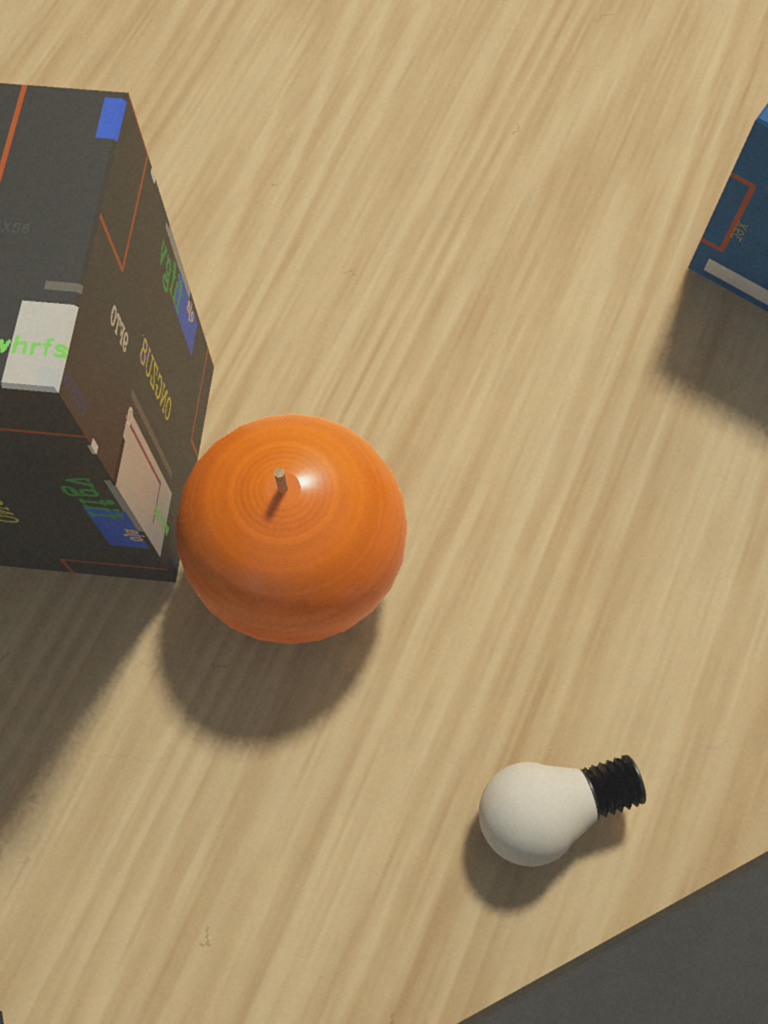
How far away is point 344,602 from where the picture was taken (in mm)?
272

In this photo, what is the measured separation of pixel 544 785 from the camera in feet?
0.893

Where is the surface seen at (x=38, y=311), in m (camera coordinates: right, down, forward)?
(-0.068, -0.039, 0.209)

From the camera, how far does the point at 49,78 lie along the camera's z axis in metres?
0.386

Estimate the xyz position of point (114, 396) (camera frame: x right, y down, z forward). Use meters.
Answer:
(-0.060, -0.026, 0.239)

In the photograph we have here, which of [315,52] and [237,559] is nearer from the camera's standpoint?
[237,559]

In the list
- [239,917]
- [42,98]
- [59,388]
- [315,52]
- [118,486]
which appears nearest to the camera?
[59,388]

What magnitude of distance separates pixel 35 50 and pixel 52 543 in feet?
0.676

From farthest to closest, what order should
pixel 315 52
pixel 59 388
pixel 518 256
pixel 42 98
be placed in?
pixel 315 52
pixel 518 256
pixel 42 98
pixel 59 388

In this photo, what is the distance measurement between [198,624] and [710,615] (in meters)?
0.150

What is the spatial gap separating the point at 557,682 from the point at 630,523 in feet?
0.179

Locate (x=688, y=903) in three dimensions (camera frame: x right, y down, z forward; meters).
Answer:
(0.076, 0.098, 0.267)

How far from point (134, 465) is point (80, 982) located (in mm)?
136

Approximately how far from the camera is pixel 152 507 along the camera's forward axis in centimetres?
28.2

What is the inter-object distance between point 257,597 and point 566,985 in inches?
4.73

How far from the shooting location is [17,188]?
0.220m

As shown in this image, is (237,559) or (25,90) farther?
(237,559)

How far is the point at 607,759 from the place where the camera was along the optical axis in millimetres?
299

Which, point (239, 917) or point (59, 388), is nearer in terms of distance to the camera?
point (59, 388)

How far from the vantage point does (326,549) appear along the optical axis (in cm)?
26.5

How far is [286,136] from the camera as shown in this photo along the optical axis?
1.236 ft

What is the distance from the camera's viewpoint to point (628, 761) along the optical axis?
0.923 ft

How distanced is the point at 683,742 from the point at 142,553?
0.524 feet
